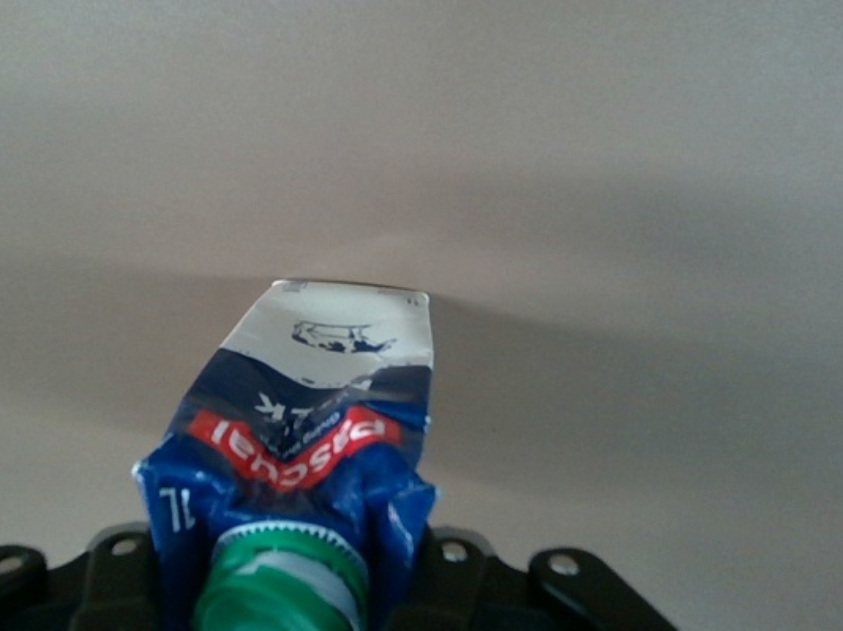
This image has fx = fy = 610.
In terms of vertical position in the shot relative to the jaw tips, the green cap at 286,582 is further down.
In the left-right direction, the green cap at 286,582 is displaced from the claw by 1 millimeter left.
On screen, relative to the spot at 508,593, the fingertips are higher.
